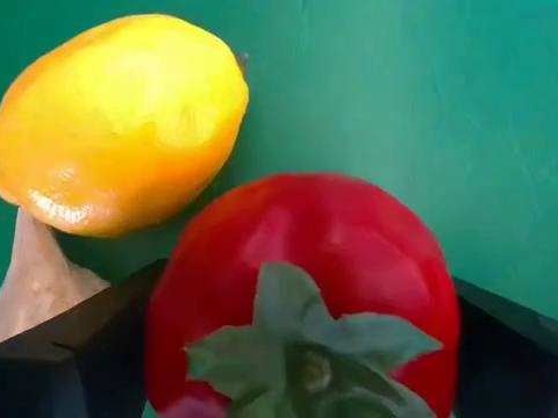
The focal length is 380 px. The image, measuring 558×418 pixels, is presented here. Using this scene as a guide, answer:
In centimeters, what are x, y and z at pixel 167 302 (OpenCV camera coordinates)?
(-2.1, 1.8, 7.1)

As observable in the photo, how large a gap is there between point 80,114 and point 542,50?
13.7 cm

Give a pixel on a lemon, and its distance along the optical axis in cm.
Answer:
(117, 119), 8.3 cm

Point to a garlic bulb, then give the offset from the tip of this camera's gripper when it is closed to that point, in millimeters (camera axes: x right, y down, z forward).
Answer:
[34,288], offset (-72, 2, -11)

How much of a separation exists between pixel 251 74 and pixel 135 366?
3.75 inches

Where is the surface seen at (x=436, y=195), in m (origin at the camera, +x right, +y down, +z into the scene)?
(0.051, -0.004, 0.124)

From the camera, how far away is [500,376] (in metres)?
0.074

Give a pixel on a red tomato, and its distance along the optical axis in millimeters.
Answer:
(302, 289), 60 millimeters

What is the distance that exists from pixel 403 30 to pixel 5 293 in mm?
146

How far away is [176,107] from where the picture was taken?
8.7 centimetres

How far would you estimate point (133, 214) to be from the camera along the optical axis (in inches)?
3.69

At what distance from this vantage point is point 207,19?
129 mm

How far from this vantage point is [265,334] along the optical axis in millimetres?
61

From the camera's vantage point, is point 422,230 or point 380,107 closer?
point 422,230

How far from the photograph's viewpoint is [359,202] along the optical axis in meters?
0.073

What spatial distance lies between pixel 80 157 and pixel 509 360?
9.7cm

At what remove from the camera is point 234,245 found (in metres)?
0.068

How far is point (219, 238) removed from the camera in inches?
2.74

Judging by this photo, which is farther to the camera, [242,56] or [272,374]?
[242,56]
